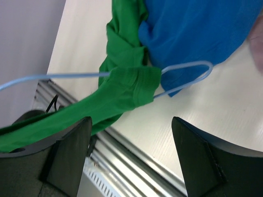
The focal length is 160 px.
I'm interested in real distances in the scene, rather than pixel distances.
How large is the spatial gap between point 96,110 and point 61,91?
409 millimetres

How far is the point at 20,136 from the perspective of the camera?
0.208m

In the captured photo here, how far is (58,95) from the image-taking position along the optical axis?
1.809ft

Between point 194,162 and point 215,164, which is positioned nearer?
point 215,164

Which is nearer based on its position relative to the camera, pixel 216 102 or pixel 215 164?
pixel 215 164

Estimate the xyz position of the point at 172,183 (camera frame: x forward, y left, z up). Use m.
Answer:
(0.299, -0.074, -0.156)

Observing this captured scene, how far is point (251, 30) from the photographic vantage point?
231 millimetres

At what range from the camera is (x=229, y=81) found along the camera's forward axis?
251mm

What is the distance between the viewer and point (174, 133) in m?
0.142

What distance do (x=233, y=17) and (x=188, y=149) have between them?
193 mm

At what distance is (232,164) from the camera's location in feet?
0.198

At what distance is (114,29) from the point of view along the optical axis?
0.368m

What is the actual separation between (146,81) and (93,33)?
364mm

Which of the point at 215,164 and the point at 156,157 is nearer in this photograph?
the point at 215,164

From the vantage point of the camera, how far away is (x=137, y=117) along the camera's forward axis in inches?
13.93

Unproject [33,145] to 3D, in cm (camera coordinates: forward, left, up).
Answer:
(8.3, 5.2, -2.4)

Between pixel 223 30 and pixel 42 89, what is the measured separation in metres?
0.640
